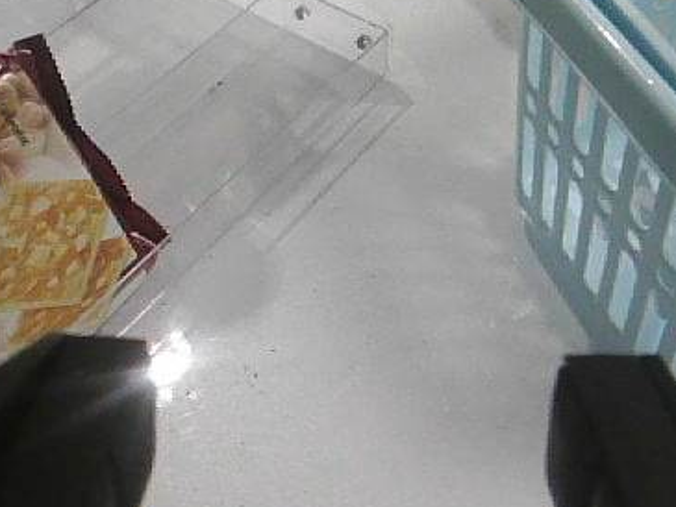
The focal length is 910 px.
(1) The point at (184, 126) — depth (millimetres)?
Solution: 498 mm.
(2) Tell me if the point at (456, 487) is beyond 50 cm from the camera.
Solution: No.
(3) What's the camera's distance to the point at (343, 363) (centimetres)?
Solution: 40.9 cm.
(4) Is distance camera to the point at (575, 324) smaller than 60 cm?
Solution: Yes.
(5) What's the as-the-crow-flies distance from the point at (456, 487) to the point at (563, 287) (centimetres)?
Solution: 10.7 cm.
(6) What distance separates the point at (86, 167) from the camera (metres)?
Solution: 0.381 m.
